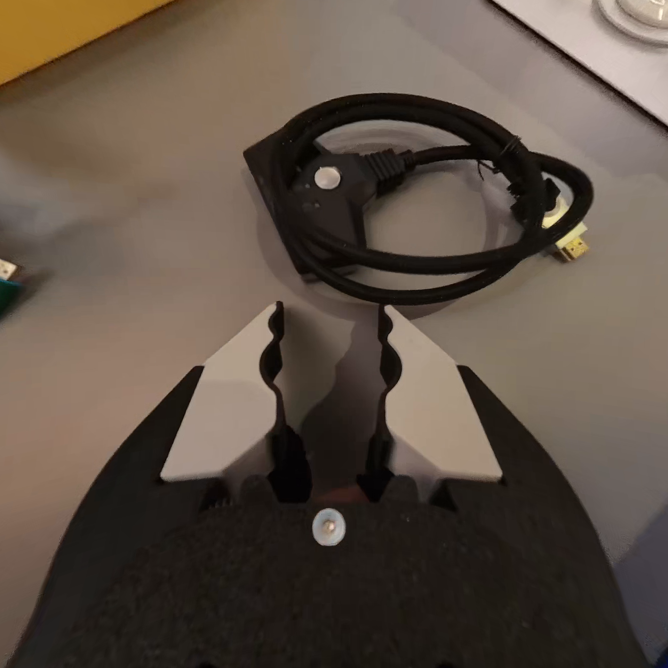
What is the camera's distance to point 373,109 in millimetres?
168

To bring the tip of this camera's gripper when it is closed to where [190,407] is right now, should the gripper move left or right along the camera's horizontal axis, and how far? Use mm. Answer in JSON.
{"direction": "left", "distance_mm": 39}

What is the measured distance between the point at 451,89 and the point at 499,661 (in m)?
0.28

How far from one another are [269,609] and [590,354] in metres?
0.18

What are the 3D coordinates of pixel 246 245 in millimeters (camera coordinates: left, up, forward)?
(53, 53, 168)

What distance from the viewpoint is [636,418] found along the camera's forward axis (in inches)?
5.54

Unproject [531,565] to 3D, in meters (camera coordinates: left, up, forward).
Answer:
(-0.034, -0.040, 0.048)

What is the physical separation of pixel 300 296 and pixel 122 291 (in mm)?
102

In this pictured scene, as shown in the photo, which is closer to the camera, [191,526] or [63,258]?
[191,526]

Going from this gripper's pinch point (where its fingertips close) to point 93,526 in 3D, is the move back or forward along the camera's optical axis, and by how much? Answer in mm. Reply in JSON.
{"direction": "back", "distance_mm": 99}

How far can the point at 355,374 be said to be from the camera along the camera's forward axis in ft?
0.48

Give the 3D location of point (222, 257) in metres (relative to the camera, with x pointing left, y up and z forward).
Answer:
(0.066, 0.045, 0.166)

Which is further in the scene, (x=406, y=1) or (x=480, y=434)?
(x=406, y=1)

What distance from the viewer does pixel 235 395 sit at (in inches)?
3.19

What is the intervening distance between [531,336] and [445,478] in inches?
5.00

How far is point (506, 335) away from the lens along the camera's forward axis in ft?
0.50

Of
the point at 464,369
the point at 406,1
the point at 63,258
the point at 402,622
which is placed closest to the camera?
the point at 402,622

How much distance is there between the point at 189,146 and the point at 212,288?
4.17 inches

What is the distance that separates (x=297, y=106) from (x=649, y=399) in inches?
10.76

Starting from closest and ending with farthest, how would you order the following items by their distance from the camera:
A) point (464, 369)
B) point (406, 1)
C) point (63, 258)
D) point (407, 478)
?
point (407, 478) → point (464, 369) → point (63, 258) → point (406, 1)

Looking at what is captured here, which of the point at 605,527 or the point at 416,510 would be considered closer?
the point at 416,510

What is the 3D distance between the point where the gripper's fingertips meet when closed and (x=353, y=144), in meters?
0.12

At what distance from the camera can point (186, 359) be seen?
150mm

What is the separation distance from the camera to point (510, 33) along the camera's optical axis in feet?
0.70

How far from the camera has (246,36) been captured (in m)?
0.21

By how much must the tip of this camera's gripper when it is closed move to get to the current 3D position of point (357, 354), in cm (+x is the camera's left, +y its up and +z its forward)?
(-1.4, -2.6, -0.2)

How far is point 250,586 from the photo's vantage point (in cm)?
4.3
